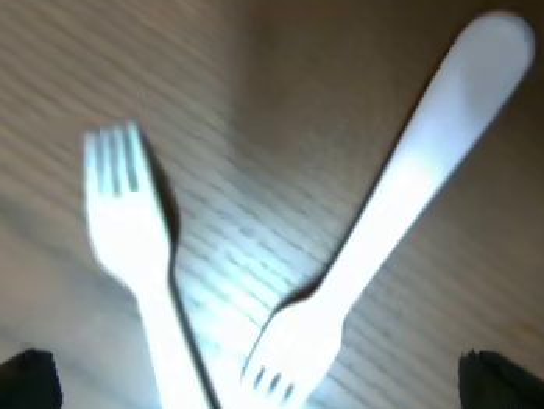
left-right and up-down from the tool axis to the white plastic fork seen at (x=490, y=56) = 72 mm right, 44 mm up
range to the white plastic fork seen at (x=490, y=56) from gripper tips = 119 mm
